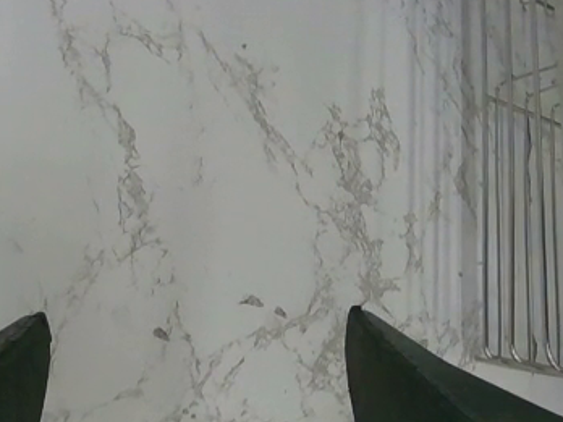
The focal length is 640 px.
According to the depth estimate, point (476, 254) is 49 centimeters from the camera.
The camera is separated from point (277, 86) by 43 centimeters.
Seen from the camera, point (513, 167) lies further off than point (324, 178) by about 10 centimeters.
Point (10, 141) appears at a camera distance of 33 centimeters.
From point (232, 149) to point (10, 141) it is 14 centimeters.
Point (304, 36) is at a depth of 46 centimeters.
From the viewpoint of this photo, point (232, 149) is 40 centimeters away.
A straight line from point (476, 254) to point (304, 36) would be 20 centimeters long.
